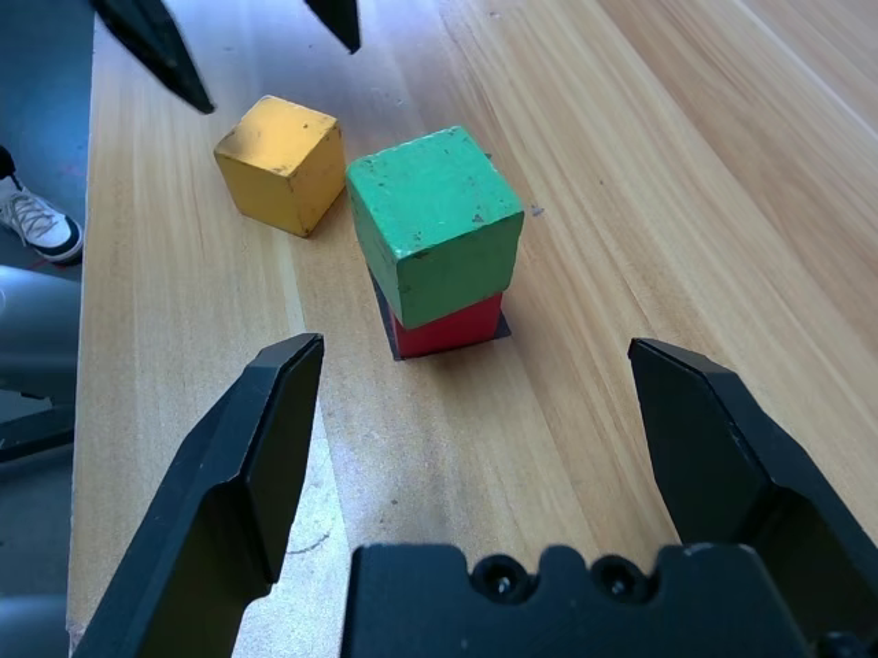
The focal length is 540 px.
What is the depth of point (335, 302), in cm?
23.1
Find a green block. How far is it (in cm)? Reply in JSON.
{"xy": [436, 213], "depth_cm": 15.2}
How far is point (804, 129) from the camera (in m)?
0.282
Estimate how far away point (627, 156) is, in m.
0.273
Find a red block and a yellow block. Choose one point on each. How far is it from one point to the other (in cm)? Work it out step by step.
Red block: pixel (471, 325), depth ≈ 20.6 cm
Yellow block: pixel (281, 156), depth ≈ 22.1 cm
Gap across the image ≈ 10.3 cm
Depth gap = 22.1 - 20.6 = 1.5 cm
Distance = sqrt(gap across the image^2 + depth gap^2) = sqrt(10.3^2 + 1.5^2) = 10.4 cm
